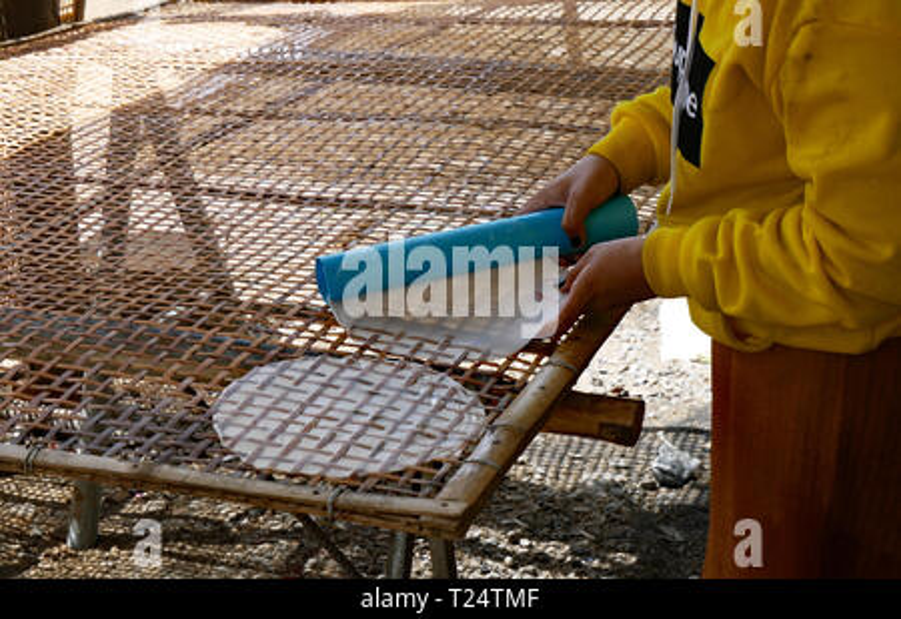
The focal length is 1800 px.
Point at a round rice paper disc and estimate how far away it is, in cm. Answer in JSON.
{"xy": [345, 417], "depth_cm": 169.9}
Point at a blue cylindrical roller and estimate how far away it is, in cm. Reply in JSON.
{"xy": [473, 237], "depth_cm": 188.6}
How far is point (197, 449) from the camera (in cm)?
163.9
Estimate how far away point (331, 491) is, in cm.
155.6
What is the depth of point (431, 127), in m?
2.491
